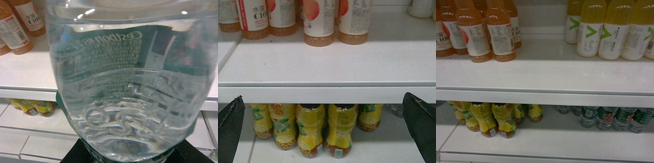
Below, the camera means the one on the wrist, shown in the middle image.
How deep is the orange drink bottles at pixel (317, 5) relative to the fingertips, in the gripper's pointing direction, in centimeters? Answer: Still 28.0 cm.
